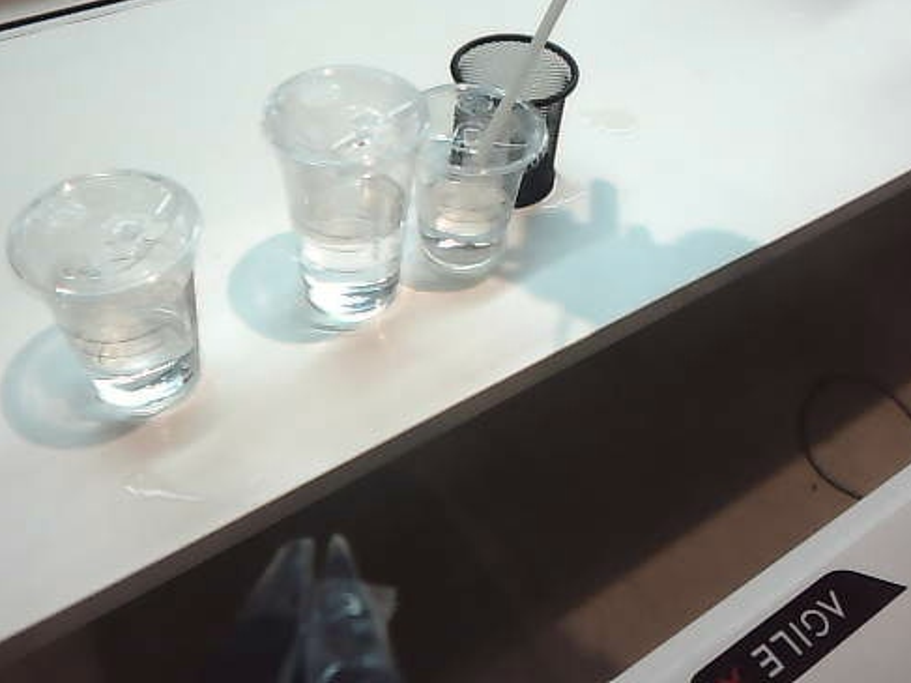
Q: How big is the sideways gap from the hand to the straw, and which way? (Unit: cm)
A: Should be 8.0 cm right.
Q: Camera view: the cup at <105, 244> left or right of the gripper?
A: Looks like left.
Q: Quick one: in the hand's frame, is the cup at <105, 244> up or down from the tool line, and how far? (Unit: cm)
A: You'd move 13.8 cm down.
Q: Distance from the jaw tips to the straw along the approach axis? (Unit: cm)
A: That'd be 42.0 cm.
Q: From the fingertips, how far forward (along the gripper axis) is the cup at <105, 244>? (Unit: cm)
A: 31.8 cm or so.
